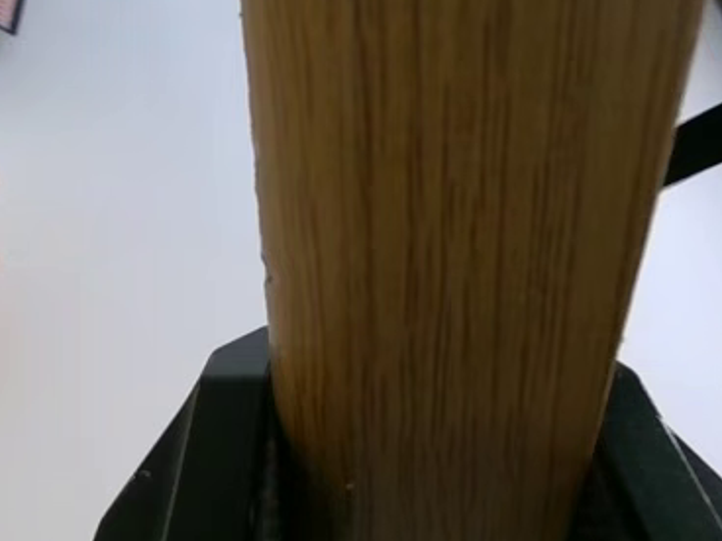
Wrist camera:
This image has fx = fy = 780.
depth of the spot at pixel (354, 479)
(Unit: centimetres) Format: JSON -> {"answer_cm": 7.0}
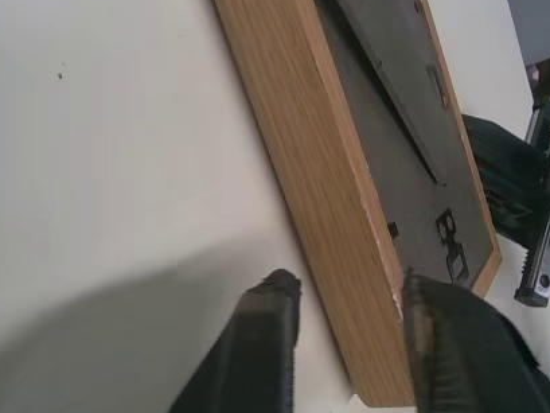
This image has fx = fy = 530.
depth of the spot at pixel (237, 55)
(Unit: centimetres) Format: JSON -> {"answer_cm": 13.8}
